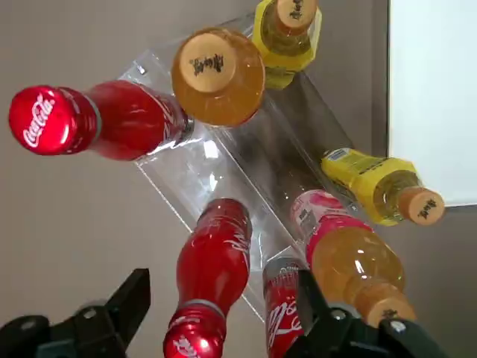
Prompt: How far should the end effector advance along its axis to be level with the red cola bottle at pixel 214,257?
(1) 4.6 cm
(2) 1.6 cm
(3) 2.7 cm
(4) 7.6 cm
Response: (3) 2.7 cm

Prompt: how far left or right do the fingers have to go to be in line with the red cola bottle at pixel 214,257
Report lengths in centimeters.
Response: Left 0.8 cm

